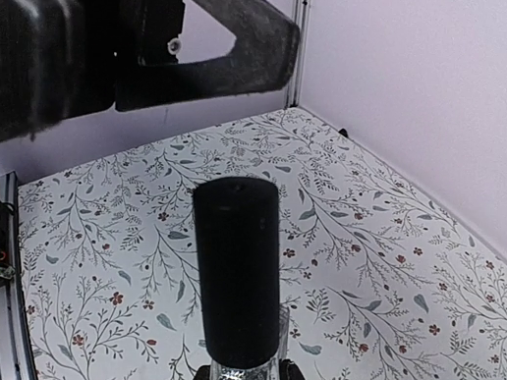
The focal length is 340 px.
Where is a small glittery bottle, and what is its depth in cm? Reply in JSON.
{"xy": [237, 219], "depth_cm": 4.8}
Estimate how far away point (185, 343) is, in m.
0.368
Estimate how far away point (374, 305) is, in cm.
41.1
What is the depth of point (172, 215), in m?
0.529
